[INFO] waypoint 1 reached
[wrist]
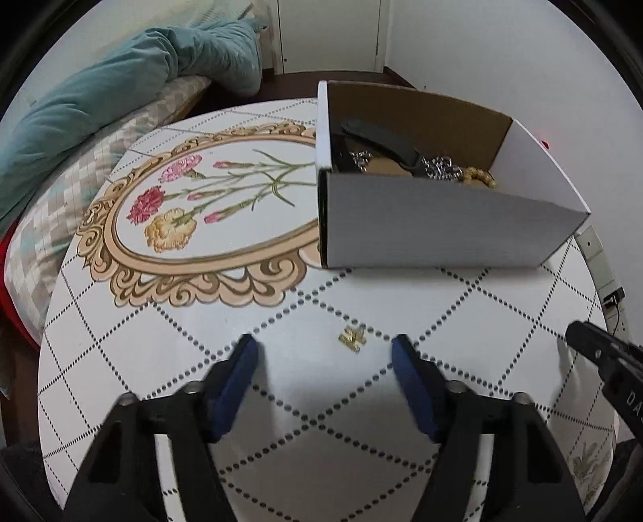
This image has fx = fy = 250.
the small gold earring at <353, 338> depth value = 12.7 cm
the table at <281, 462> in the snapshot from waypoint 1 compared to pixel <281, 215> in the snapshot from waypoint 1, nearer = The table at <281, 462> in the snapshot from waypoint 1
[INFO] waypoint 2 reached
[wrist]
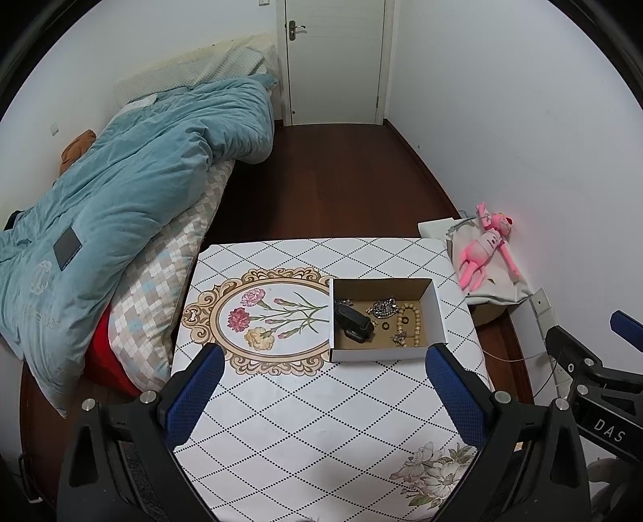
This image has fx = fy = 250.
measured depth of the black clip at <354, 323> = 37.5 cm
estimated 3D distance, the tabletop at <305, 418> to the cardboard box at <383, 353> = 15.6 cm
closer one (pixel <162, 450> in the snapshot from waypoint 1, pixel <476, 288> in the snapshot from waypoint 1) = Pixel <162, 450> in the snapshot from waypoint 1
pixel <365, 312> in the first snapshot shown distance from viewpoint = 13.4 cm
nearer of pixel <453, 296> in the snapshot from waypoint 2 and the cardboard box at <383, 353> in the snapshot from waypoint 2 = The cardboard box at <383, 353> in the snapshot from waypoint 2
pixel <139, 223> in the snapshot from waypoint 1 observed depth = 17.0 cm
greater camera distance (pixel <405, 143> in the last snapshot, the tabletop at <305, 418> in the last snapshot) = Pixel <405, 143> in the last snapshot
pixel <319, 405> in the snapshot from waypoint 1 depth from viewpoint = 11.0 cm
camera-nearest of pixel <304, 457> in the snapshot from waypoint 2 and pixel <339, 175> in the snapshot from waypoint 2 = Pixel <304, 457> in the snapshot from waypoint 2
